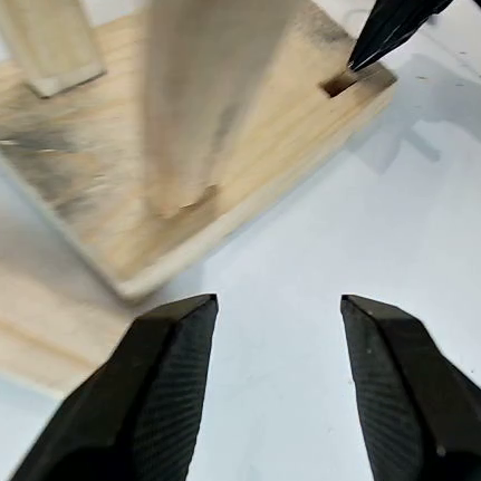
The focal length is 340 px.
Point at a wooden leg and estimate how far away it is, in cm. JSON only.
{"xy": [42, 25], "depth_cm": 15.0}
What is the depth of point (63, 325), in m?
0.149
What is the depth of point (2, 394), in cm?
13.6
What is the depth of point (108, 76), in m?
0.189
